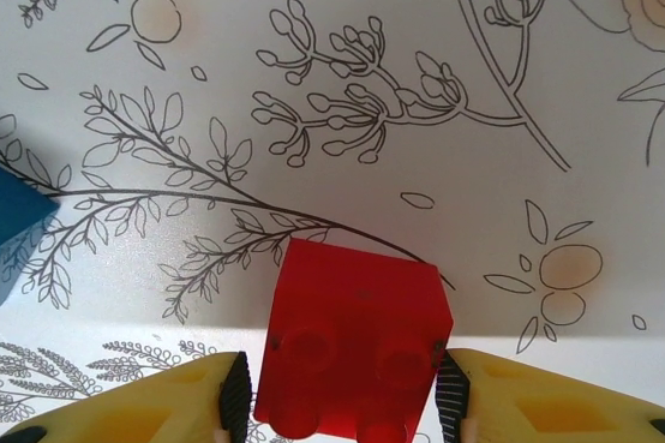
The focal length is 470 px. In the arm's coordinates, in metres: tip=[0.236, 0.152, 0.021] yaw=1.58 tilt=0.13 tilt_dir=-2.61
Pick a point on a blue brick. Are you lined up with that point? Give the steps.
Blue brick: at (0, 217)
Where the gripper would land: (344, 372)
Offset right in the picture: about -0.063 m
Offset up in the picture: about 0.034 m
Picture right, in the arm's axes = (cos(yaw), sin(yaw)) = (cos(1.58), sin(1.58)) = (-0.009, 1.000)
Picture up, in the arm's axes = (-sin(yaw), cos(yaw)) = (-1.000, -0.009)
Move = offset right * picture right + offset up * picture up = -0.063 * (-0.009, 1.000) + 0.034 * (-1.000, -0.009) = (-0.033, -0.063) m
Target = tip + move = (0.236, 0.152) + (-0.033, -0.063) = (0.203, 0.089) m
Distance to move = sqrt((-0.033)^2 + (-0.063)^2) = 0.071 m
Lined up (within 0.02 m)? 0.071 >= 0.02, so no
